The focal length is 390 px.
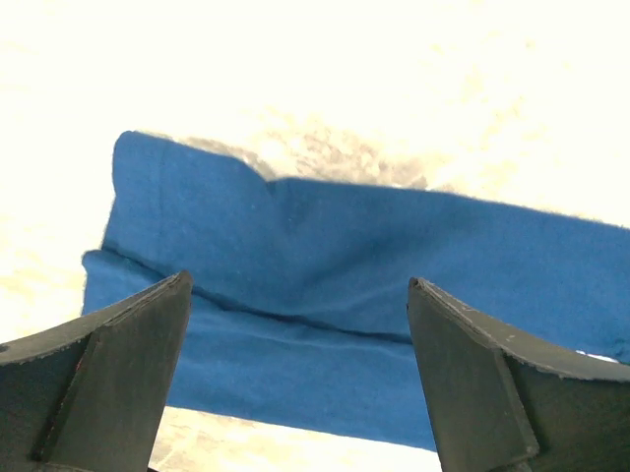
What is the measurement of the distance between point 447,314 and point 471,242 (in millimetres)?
171

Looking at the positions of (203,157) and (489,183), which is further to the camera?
(489,183)

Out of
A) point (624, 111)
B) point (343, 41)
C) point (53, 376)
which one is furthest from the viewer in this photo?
point (624, 111)

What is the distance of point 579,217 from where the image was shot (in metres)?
0.263

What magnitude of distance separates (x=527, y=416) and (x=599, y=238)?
0.861 feet

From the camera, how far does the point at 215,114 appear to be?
0.217 metres

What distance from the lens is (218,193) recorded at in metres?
0.232

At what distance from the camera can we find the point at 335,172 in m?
0.235

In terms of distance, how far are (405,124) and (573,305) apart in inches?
7.43

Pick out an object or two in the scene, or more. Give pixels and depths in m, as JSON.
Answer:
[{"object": "blue cloth", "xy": [344, 256], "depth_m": 0.250}]

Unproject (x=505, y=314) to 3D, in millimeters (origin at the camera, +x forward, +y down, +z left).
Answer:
(281, 56, -141)

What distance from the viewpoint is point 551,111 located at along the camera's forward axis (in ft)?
0.770

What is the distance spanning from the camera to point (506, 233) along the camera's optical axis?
0.259 metres

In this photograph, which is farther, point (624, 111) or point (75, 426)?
point (624, 111)

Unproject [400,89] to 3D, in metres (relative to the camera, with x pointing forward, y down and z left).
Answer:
(0.222, -0.086, -0.050)

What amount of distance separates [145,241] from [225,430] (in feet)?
0.539

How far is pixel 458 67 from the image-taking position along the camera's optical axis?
220 mm

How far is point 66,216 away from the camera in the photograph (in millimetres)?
229
